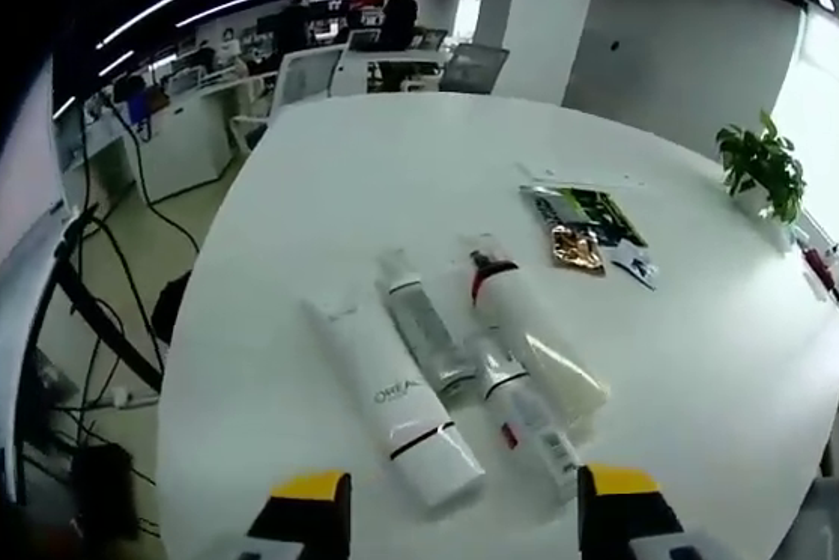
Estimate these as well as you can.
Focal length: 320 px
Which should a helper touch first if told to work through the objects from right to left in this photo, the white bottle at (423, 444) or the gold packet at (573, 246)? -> the gold packet
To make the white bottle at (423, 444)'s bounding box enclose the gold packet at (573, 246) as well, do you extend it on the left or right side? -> right
